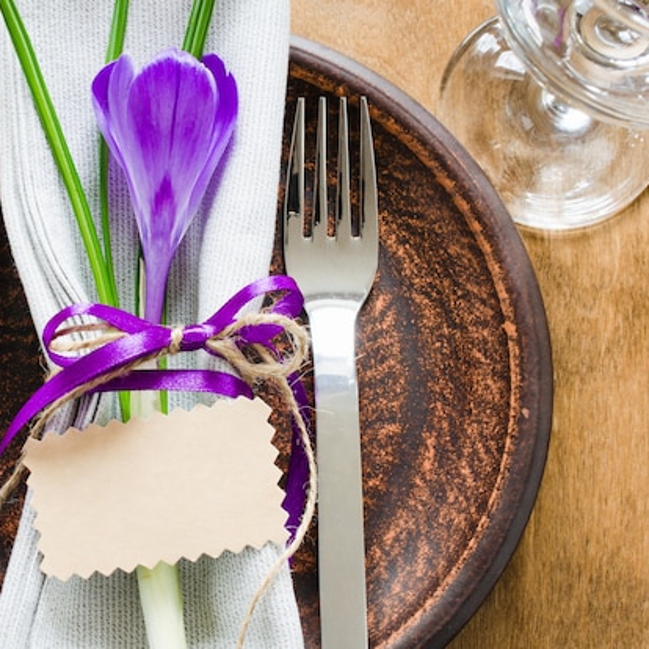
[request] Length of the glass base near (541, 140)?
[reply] 3.0 inches
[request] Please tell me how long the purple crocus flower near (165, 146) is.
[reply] 2.9 inches
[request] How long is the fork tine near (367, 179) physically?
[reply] 1.7 inches
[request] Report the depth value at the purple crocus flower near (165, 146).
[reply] 16.5 inches
